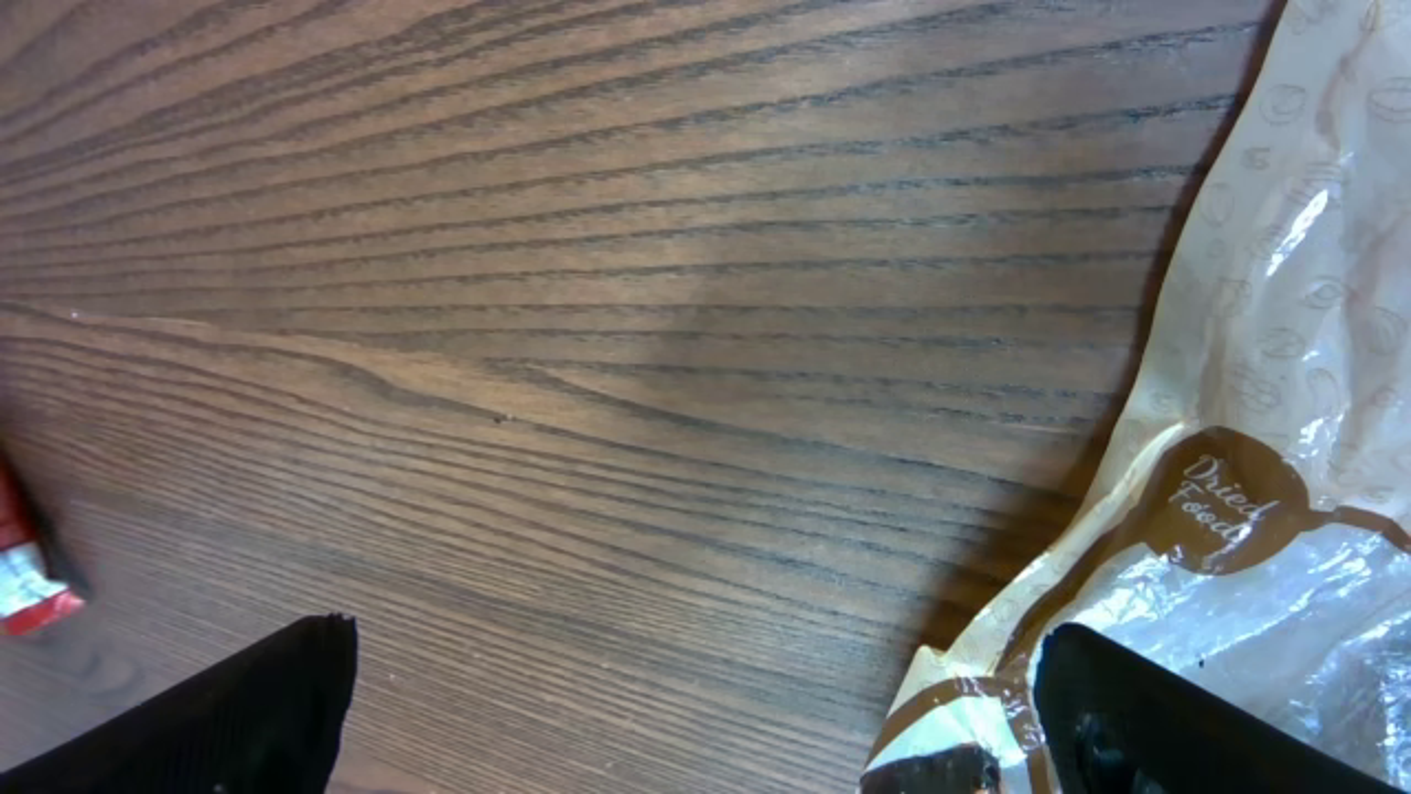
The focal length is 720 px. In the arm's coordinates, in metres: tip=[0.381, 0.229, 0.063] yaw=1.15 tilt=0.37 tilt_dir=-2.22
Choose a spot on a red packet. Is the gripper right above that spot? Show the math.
Red packet: at (40, 598)
Spot straight below the gripper: (813, 454)
Error right in the picture ≈ -0.326 m
Error up in the picture ≈ -0.121 m
Picture right, in the arm's axes = (cos(yaw), sin(yaw)) = (cos(1.15), sin(1.15)) = (0.408, 0.913)
Picture up, in the arm's axes = (-sin(yaw), cos(yaw)) = (-0.913, 0.408)
Move = error right × picture right + error up × picture up = -0.326 × (0.408, 0.913) + (-0.121) × (-0.913, 0.408) = (-0.023, -0.347) m
Target = tip + move = (0.381, 0.229) + (-0.023, -0.347) = (0.358, -0.118) m
Length of the move = √((-0.023)² + (-0.347)²) = 0.348 m
Lined up (within 0.02 m)? 0.348 ≥ 0.02, so no
